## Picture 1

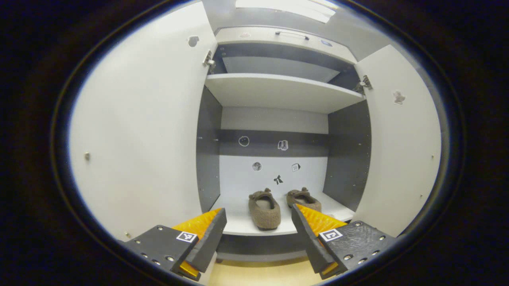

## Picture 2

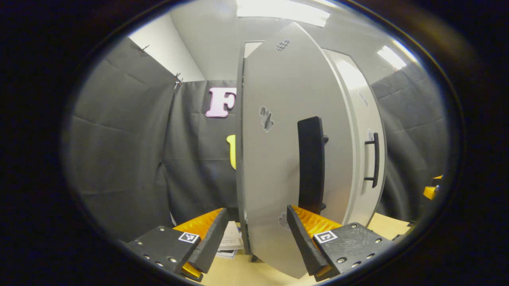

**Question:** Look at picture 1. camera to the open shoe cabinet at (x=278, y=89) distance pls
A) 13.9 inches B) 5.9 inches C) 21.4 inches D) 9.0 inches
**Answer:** A)

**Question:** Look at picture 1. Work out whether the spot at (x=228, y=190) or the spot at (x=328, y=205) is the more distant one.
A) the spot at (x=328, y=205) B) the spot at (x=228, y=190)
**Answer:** B)

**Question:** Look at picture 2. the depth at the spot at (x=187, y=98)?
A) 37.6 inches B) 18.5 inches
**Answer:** A)

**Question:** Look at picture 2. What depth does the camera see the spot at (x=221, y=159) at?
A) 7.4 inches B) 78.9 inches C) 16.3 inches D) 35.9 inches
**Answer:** D)

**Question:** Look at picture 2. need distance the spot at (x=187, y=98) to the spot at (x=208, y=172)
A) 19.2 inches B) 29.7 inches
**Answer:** B)

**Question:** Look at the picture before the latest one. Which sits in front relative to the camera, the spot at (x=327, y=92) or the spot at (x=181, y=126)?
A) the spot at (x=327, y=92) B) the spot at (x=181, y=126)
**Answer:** B)

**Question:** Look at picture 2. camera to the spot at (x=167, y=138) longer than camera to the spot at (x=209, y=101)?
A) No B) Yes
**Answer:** A)

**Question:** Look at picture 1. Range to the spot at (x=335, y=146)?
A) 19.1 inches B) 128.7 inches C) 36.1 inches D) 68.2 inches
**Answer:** A)

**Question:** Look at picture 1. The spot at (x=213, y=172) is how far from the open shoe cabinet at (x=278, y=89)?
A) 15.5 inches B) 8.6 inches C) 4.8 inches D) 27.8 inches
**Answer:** A)

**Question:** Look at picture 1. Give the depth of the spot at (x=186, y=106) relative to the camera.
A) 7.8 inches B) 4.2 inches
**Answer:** A)

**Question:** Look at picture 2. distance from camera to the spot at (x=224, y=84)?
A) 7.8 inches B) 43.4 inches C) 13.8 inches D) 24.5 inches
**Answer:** B)

